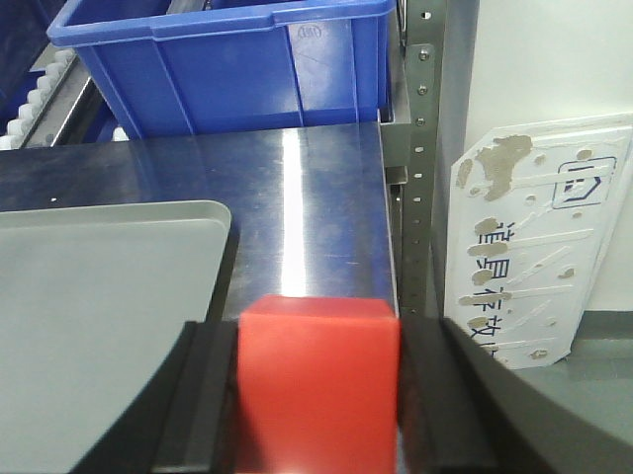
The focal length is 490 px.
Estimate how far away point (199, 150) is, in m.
0.565
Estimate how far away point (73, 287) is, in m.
0.432
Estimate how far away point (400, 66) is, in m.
0.661
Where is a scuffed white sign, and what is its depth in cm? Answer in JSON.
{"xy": [524, 238], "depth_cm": 94.6}
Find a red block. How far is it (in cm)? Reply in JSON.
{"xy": [318, 366], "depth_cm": 9.9}
